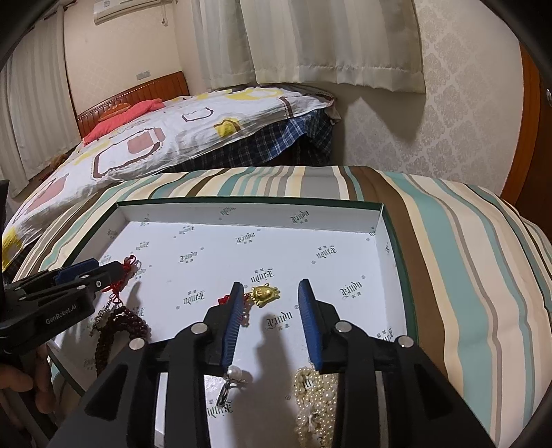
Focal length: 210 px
Guess how far the spot at (297, 365) is from the lens. Measure in mm. Number only.
116
Quick one: depth of the spot at (287, 266)? Measure in mm. Number only.
176
Measure the straight-line distance from the spot at (273, 328) to the spot at (96, 262). Measure in mm. Number only.
201
Which is at less depth: the spot at (96, 262) or the spot at (167, 76)?
spot at (96, 262)
